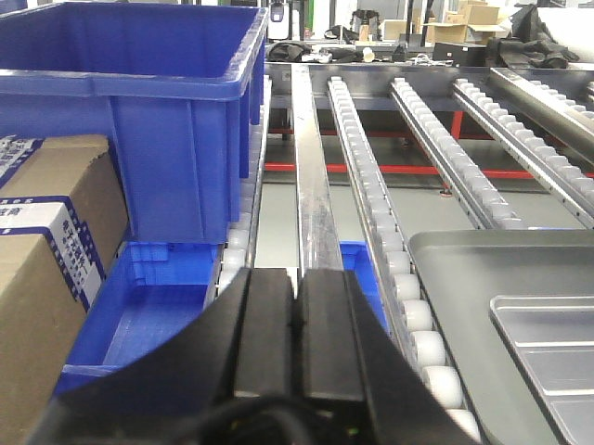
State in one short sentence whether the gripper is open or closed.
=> The gripper looks closed, or very nearly so.
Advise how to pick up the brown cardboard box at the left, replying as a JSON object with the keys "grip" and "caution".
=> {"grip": "hold it firmly by opposite sides", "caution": "avoid squeezing hard enough to crush the cardboard"}
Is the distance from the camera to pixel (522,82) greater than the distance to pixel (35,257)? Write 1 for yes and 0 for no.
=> 1
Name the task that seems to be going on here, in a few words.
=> Sorting or packing items into bins
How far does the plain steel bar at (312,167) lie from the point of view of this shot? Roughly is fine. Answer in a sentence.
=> Its depth is about 23 in.
